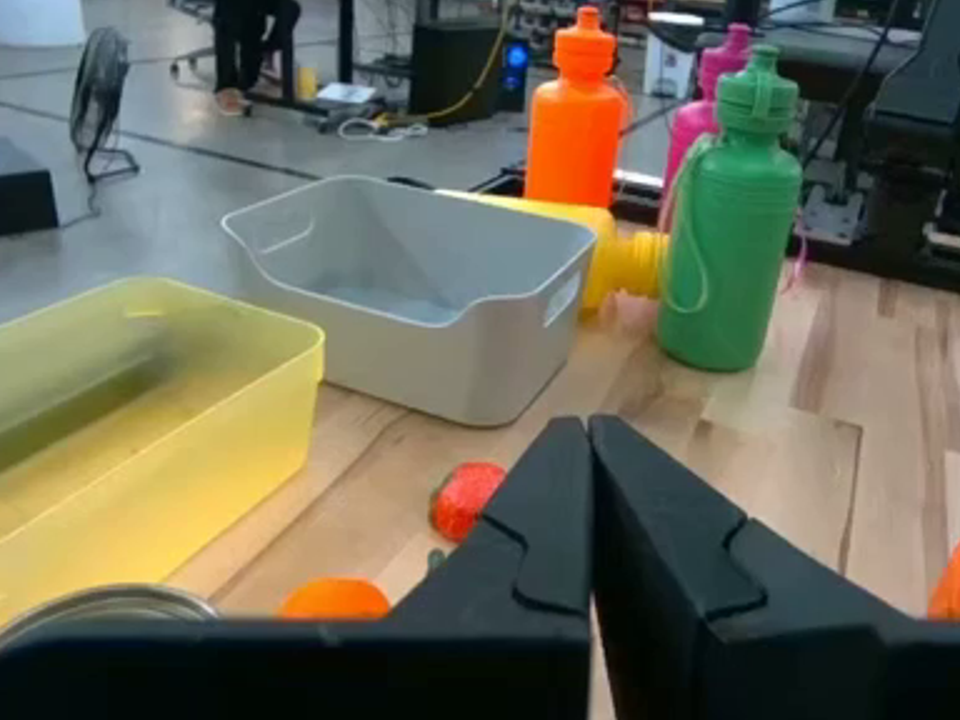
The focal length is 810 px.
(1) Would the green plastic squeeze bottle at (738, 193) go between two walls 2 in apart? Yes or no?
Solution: No.
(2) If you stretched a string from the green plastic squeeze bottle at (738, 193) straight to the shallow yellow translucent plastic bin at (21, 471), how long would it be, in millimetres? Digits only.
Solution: 392
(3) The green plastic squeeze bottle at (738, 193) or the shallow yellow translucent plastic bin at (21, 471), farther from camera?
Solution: green plastic squeeze bottle
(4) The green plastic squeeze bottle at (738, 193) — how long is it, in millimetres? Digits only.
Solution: 194
